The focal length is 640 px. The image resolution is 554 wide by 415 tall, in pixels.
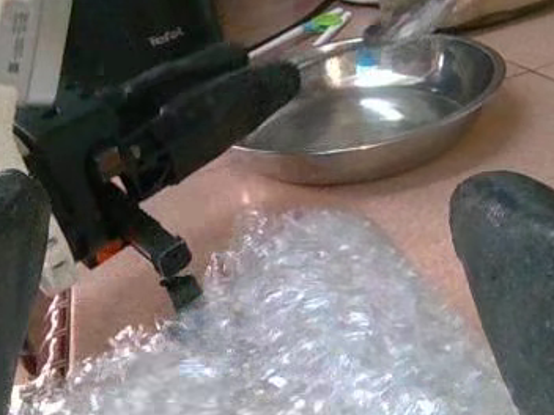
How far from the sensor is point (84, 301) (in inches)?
11.29

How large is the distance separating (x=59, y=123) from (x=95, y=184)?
27 mm

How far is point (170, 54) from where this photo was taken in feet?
1.481

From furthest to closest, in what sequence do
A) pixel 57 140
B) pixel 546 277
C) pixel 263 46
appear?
1. pixel 263 46
2. pixel 57 140
3. pixel 546 277

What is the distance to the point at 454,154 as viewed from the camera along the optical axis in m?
0.327

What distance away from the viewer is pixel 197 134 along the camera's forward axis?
0.234 metres

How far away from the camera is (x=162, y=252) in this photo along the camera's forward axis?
8.53 inches

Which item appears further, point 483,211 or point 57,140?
point 57,140

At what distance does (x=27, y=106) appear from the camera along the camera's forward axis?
0.640ft

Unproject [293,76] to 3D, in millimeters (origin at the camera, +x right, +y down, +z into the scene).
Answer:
(7, -58, 277)

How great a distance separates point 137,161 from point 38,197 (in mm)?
137

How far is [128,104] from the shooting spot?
23.3cm

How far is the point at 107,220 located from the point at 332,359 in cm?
10.6

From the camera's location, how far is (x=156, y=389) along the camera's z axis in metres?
0.180

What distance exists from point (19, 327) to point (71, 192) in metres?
0.132

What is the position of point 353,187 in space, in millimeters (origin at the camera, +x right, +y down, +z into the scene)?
(37, -10, 320)

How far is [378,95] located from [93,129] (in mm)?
226

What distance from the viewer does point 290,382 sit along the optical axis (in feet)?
0.521

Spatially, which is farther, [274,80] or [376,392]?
[274,80]

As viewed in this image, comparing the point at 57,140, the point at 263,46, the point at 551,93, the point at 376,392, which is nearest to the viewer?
the point at 376,392

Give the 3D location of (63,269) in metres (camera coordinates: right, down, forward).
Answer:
(-0.073, 0.021, 0.212)

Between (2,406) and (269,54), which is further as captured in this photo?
(269,54)

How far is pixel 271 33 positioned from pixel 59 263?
1.415ft
